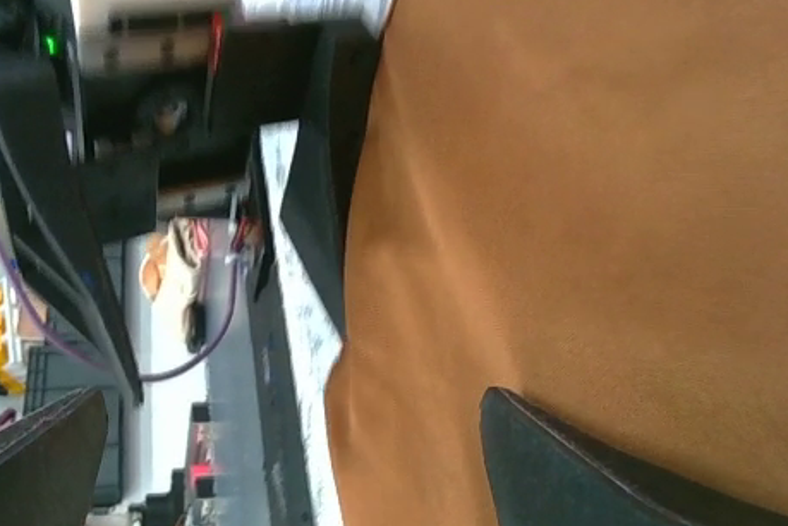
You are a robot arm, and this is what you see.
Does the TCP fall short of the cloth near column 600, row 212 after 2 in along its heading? No.
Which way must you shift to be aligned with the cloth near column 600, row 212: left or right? Hmm, right.
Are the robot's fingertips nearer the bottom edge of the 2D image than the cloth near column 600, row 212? Yes.
